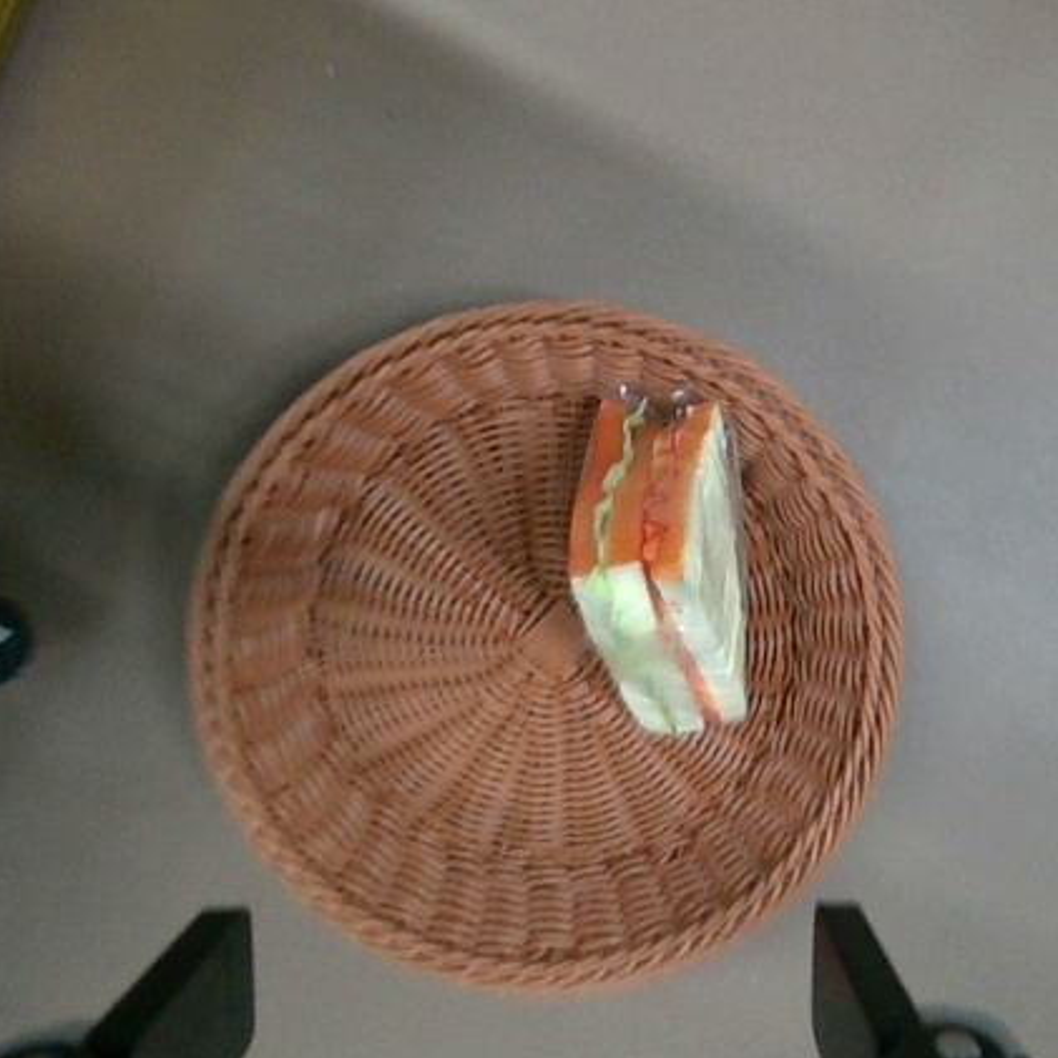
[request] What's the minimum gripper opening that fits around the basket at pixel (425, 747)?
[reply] approximately 293 mm
